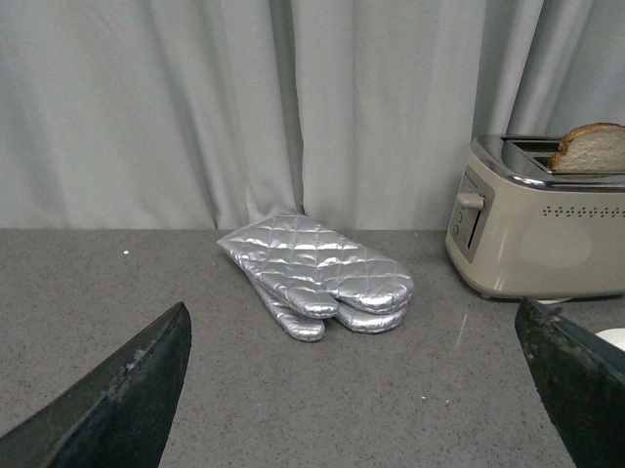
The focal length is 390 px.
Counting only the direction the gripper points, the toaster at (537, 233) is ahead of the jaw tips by 0.326 metres.
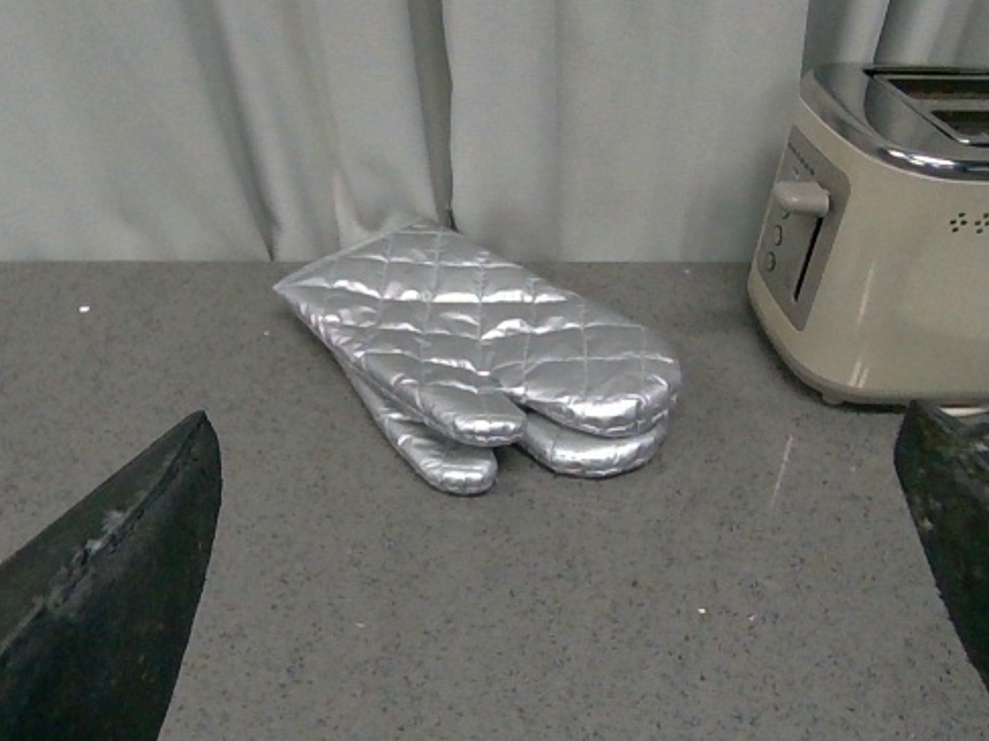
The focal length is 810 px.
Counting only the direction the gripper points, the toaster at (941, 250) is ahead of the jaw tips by 0.326 metres.
